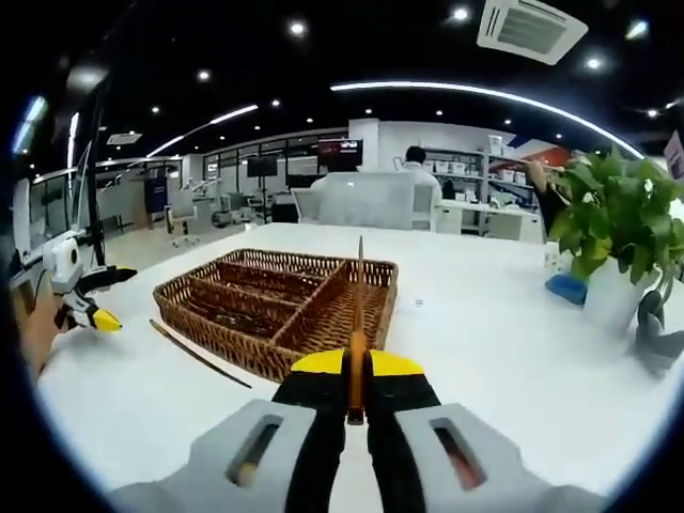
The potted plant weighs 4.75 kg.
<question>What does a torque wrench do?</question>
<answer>It tightens a bolt or nut to a set torque.</answer>
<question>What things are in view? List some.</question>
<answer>Wicker tray, thin sticks, potted plant, table, robot gripper, office chairs, shelves</answer>
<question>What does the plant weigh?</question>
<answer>4.75 kg</answer>
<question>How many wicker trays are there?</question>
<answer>There is one wicker tray.</answer>
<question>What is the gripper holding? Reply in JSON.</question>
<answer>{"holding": "thin brown stick-like utensil"}</answer>
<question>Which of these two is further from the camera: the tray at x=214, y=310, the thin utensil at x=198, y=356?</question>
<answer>The tray.</answer>
